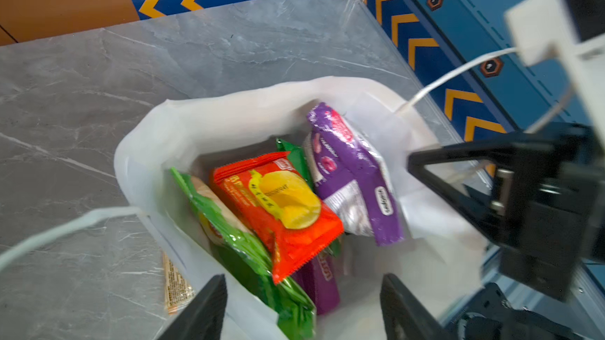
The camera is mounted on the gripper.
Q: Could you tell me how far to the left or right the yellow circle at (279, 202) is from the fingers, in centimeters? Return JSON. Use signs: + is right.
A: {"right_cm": -2.1}
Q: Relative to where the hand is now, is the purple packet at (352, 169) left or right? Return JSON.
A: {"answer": "right"}
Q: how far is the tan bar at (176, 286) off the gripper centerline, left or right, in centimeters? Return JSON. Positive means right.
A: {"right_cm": -18.0}
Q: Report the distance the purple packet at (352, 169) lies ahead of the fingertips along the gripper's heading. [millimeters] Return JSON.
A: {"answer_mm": 132}
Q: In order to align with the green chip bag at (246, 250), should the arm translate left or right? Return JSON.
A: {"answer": "left"}
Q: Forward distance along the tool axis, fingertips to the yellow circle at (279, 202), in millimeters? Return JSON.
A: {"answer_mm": 105}
